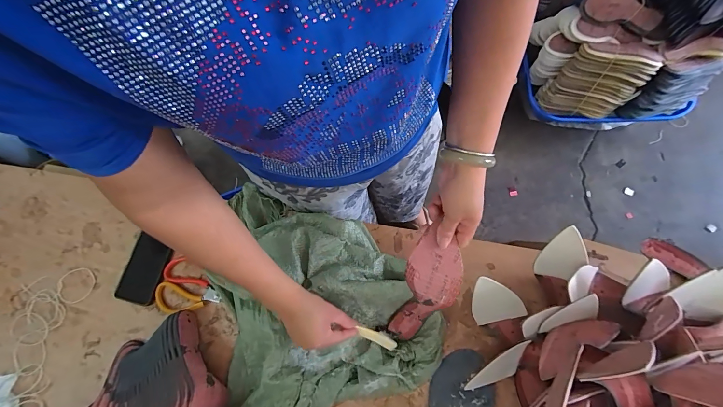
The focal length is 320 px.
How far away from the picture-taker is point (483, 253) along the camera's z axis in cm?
59.0

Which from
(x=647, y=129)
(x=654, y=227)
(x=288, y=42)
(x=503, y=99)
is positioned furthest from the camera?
(x=647, y=129)

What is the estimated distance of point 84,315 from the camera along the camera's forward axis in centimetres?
63.5

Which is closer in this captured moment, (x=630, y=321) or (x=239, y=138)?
(x=239, y=138)

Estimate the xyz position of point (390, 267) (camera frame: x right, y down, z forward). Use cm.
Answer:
(4.9, 10.9, 54.0)

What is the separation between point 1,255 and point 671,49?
6.363 feet

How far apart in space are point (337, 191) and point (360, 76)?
0.309 meters

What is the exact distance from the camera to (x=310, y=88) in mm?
208

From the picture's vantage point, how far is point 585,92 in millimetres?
1149

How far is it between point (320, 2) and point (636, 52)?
1.340 m

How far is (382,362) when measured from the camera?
0.524m

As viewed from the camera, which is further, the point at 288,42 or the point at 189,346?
the point at 189,346

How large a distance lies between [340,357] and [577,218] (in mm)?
1225

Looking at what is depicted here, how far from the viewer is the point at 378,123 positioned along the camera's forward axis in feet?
0.931

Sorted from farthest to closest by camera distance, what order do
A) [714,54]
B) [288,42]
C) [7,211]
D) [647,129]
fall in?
[647,129] → [714,54] → [7,211] → [288,42]

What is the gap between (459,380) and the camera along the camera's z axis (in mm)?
534

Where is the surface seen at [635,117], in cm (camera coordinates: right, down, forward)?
(102.0, -32.0, 116.7)

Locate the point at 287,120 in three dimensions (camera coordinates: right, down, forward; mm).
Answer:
(-53, -59, 227)

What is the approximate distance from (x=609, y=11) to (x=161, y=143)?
51.47 inches

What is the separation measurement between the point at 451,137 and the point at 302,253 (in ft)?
0.995

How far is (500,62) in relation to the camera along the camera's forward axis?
0.350m

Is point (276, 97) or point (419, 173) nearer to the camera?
point (276, 97)

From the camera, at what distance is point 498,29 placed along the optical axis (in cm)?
33.9
